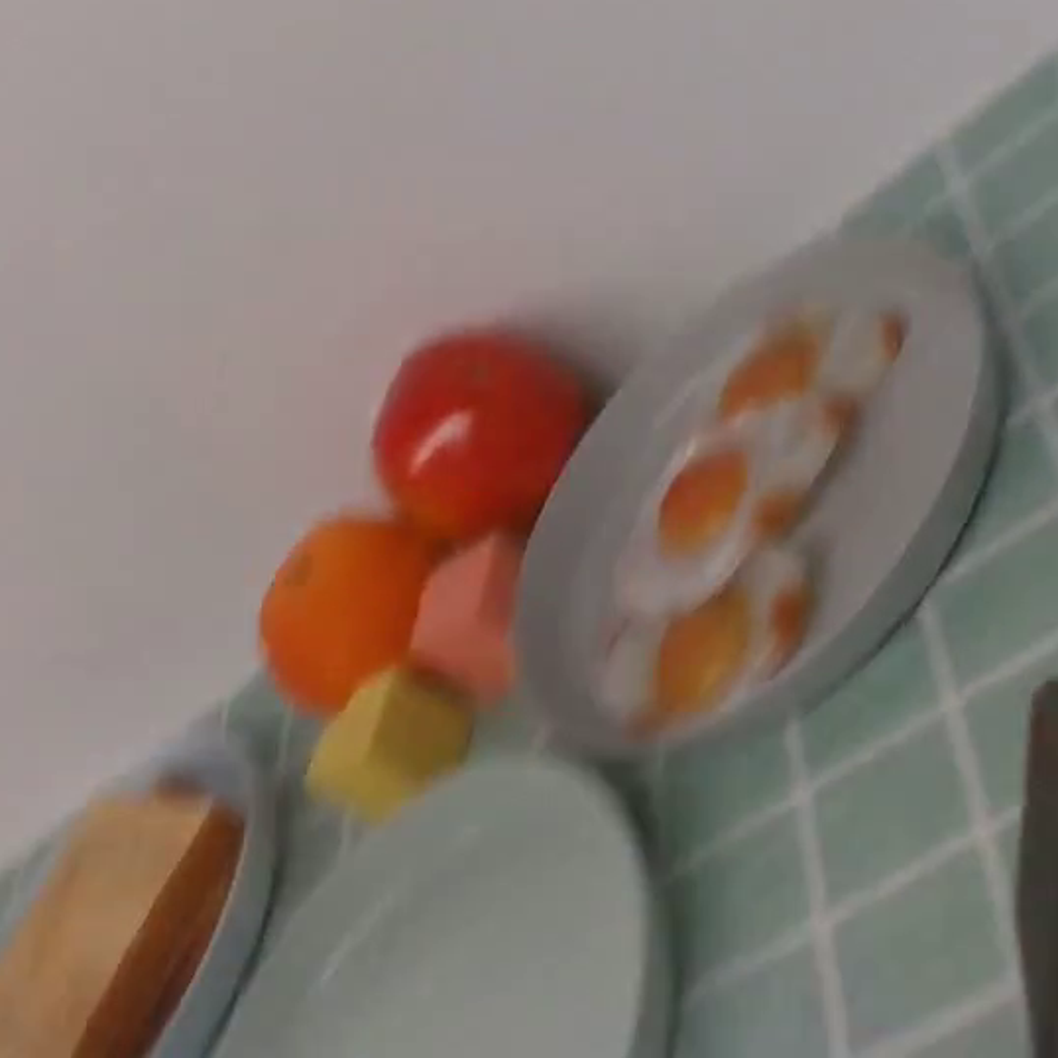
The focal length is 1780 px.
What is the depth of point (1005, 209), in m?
0.554
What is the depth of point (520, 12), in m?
0.579
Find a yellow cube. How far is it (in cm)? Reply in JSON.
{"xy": [400, 730], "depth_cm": 59.0}
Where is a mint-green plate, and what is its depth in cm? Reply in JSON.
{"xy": [470, 942], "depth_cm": 52.8}
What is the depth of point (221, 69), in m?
0.589
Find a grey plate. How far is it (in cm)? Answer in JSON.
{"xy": [897, 494], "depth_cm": 50.1}
